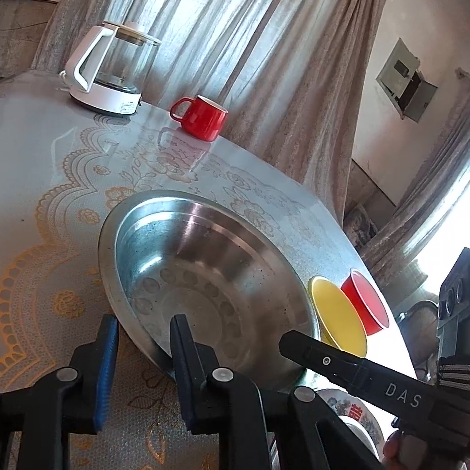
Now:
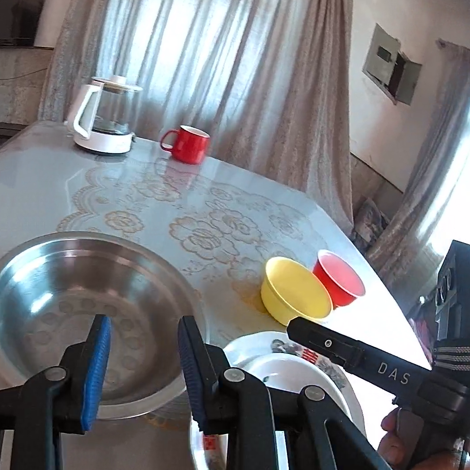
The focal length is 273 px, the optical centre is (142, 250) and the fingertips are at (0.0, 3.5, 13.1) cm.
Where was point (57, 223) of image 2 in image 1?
[42, 194]
